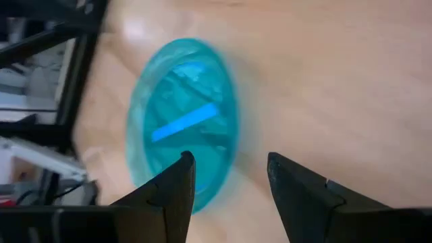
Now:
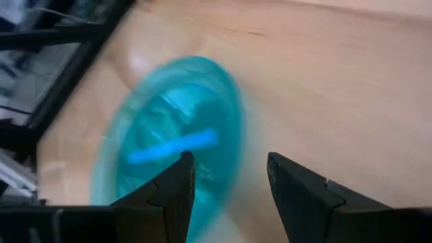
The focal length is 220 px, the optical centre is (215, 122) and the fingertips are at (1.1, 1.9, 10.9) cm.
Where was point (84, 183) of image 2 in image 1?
[122, 163]
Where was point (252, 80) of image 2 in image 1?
[239, 53]
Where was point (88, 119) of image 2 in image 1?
[107, 108]
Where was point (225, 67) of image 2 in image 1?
[213, 42]
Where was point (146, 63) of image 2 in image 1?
[143, 46]
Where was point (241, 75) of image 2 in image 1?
[229, 49]
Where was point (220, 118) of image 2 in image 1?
[217, 93]
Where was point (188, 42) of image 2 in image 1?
[176, 20]
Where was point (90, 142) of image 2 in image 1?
[116, 128]
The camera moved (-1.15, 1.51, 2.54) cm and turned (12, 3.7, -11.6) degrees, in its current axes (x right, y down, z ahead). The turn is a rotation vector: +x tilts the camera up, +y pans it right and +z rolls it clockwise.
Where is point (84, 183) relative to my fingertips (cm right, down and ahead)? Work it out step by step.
Same point in image 1: (122, 163)
Lens distortion: small
Corrected for the turn = (122, 163) rotated by (-12, -3.7, 11.6) degrees = (87, 192)
Parallax in y = 192 - 183 = 9 px, too small to triangulate
Depth ≈ 23.0 cm
Right of the camera ≈ -13.9 cm
Down from the camera ≈ 6.4 cm
From the fingertips = (right, down, depth) - fingertips = (-13.9, 6.4, 23.0) - (1.1, 1.9, 10.9) = (-15.0, 4.5, 12.1) cm
Between the fingers? no
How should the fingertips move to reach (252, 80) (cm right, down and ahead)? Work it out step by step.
Same point in image 1: (239, 53)
Lens distortion: small
Corrected for the turn = (239, 53) rotated by (-12, -3.7, 11.6) degrees = (232, 106)
Parallax in y = 106 - 80 = 26 px
Pixels from centre = 106 - 122 = -16 px
Depth = (focal length × move down - pixels from centre × move ahead) / parallax = (220 × 1.51 - (-16) × 2.54) / 26 = (332.2 - (-40.64)) / 26 = 372.84 / 26 = 14.3 cm
Right of the camera = (x - centre x) × depth / focal length = (252 - 215) × 14.3 / 220 = 2.4 cm
Down from the camera = (y - centre y) × depth / focal length = (80 - 122) × 14.3 / 220 = -2.7 cm
From the fingertips = (right, down, depth) - fingertips = (2.4, -2.7, 14.3) - (1.1, 1.9, 10.9) = (1.3, -4.6, 3.4) cm
Between the fingers? no
